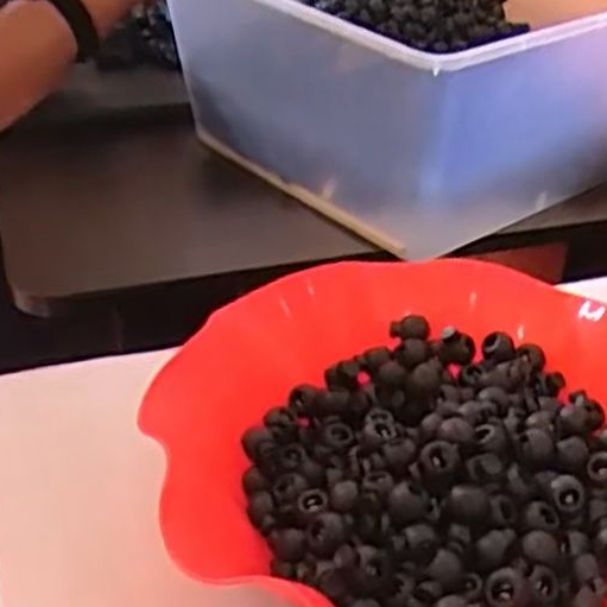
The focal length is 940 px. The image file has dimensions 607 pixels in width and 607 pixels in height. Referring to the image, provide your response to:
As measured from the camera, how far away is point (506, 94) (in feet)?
1.833

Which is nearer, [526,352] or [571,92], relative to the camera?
[526,352]

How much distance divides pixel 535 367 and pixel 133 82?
50.5 cm

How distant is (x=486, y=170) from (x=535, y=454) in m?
0.270

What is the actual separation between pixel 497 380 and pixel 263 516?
0.122m

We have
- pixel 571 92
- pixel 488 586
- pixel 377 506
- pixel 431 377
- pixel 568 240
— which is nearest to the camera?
pixel 488 586

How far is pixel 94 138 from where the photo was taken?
790 mm

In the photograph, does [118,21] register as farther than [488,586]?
Yes

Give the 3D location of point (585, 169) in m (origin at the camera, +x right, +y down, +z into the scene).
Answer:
(0.207, -0.099, 0.683)

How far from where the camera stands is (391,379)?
0.431m

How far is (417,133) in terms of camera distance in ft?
1.868

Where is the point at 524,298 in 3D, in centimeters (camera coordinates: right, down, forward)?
(10.8, -0.2, 45.1)

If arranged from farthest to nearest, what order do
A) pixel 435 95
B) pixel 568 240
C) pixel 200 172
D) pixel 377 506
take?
pixel 200 172 > pixel 568 240 > pixel 435 95 > pixel 377 506

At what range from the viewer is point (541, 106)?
0.597 metres

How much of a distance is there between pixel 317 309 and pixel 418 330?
55 millimetres

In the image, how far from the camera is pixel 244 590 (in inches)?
14.12

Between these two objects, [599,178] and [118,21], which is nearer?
[599,178]

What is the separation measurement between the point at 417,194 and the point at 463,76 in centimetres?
10.2

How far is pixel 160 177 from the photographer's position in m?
0.781

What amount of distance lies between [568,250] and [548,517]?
1.224ft

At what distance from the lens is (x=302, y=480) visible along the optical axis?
0.387 m

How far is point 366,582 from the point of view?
32.4cm

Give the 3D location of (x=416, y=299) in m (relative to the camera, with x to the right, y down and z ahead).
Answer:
(0.057, -0.002, 0.475)
